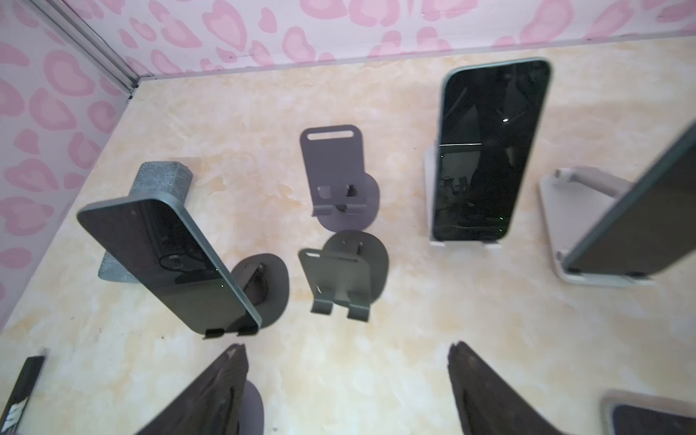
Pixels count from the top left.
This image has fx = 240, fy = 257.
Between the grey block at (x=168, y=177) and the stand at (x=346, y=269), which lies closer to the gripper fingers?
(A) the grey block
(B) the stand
(B) the stand
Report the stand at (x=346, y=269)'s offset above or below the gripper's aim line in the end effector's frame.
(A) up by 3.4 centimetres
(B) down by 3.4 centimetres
(B) down by 3.4 centimetres
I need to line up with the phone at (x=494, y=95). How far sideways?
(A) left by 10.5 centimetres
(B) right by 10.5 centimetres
(B) right by 10.5 centimetres
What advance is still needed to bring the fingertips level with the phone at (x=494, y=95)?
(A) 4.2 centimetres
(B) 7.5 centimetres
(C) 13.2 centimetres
(C) 13.2 centimetres
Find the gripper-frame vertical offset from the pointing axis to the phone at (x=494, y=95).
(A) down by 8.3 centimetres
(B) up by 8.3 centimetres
(B) up by 8.3 centimetres
